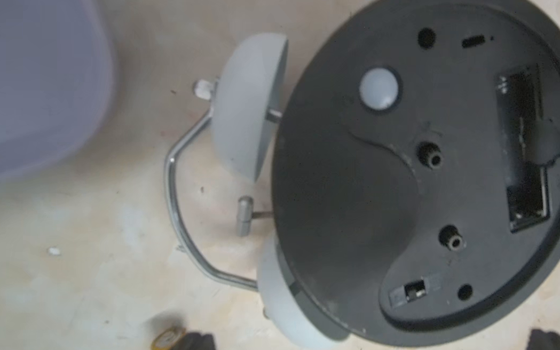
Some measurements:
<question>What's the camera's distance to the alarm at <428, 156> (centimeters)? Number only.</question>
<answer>10</answer>
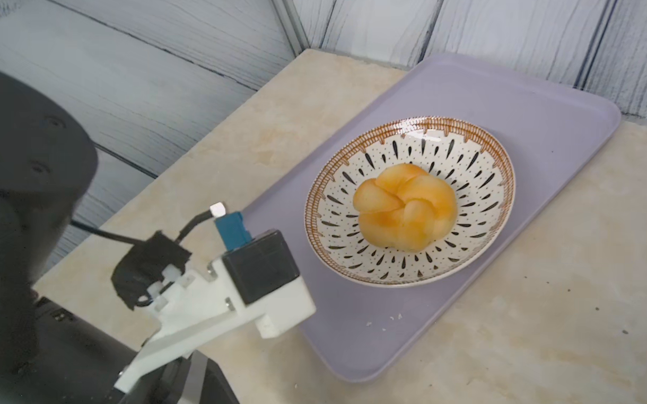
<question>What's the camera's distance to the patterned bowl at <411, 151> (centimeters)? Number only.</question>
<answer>39</answer>
